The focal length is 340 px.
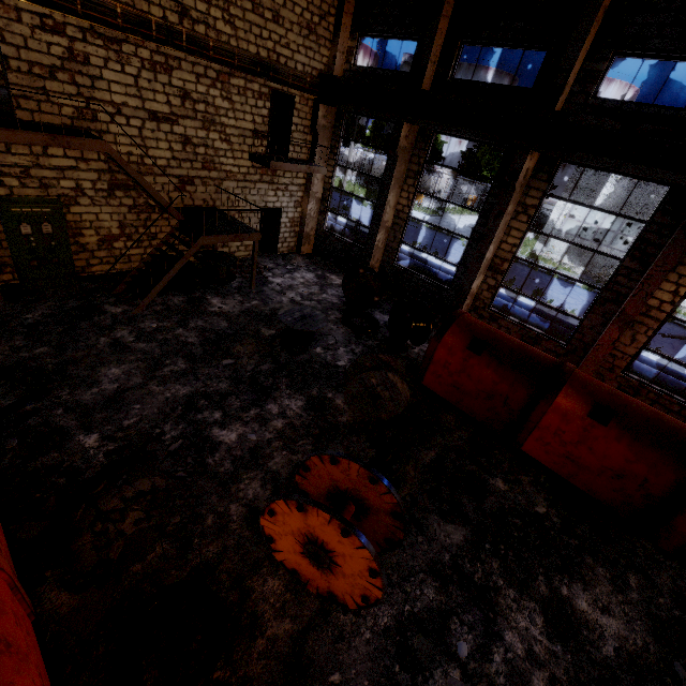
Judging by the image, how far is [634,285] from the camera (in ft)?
32.6

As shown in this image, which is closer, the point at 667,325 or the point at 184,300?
the point at 184,300

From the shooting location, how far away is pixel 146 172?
442 inches

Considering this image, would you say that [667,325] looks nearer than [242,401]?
No

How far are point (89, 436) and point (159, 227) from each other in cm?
853

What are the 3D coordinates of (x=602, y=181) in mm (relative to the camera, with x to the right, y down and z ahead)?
(20935, -12992, 27625)

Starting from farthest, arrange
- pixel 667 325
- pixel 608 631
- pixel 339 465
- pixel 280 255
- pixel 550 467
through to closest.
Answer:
pixel 667 325 → pixel 280 255 → pixel 550 467 → pixel 608 631 → pixel 339 465

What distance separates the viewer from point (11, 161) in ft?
29.2

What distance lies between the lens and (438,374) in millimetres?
9680

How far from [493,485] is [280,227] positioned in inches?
545

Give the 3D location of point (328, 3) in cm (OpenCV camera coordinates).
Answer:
(-54, -1264, 1278)

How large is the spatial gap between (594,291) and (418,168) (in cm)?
2075

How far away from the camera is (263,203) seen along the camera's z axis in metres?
15.0

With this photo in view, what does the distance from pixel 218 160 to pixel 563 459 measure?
14419 mm

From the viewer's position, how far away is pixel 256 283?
1372 centimetres

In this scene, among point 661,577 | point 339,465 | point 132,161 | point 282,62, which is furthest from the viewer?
point 282,62

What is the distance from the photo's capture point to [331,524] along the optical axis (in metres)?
4.30

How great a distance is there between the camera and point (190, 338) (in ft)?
31.9

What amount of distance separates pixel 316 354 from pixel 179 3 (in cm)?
1073

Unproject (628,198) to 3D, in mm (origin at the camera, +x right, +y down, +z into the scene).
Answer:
(22395, -11302, 26891)

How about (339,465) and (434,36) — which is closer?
(339,465)

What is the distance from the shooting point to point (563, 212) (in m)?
29.9

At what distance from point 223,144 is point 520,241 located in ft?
36.4
